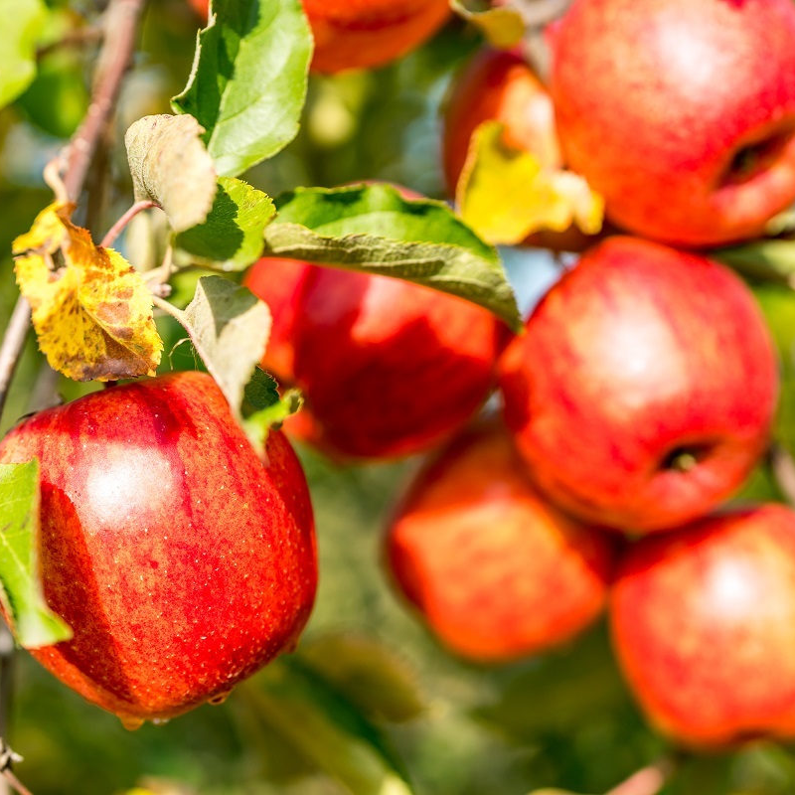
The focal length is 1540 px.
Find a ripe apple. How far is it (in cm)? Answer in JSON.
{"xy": [165, 545], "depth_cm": 34.9}
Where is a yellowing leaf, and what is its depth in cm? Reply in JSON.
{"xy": [84, 302], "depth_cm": 34.4}
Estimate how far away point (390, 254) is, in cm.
36.6
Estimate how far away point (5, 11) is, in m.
0.446
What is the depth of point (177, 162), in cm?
31.7
